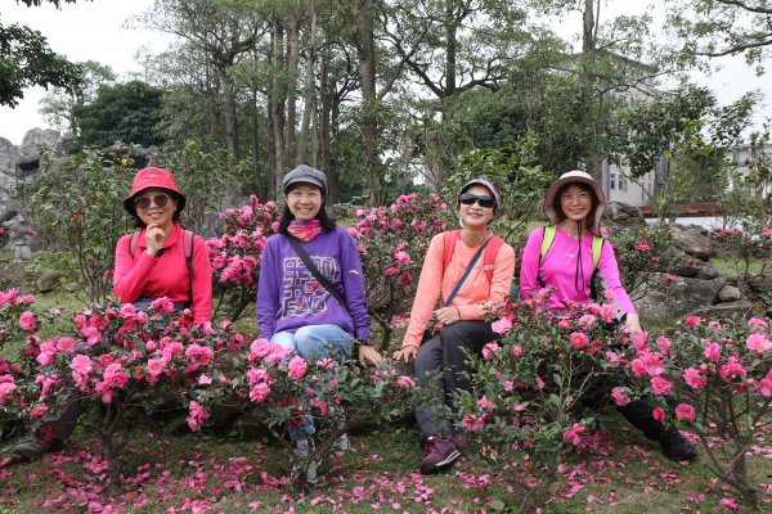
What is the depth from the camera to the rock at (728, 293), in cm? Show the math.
Opposite edges: (716, 295), (741, 296)
True span across the line of sight ~ 30.1 cm
Span in pixels = sqrt((741 - 716)**2 + (296 - 295)**2) = 25 px
Focal length ~ 570 px
Distance from the camera = focal length * true span / span in pixels = 570 * 30.1 / 25 = 686.3 cm
